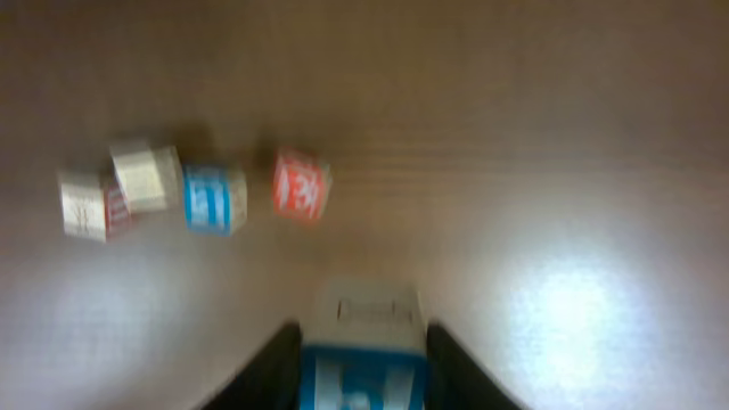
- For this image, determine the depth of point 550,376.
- 30.1 cm
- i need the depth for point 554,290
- 28.0 cm
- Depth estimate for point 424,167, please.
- 26.1 cm
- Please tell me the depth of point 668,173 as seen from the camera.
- 25.0 cm
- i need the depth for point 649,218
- 25.9 cm
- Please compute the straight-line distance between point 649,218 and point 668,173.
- 3.3 cm
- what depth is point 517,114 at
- 24.7 cm
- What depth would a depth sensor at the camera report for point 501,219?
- 26.7 cm
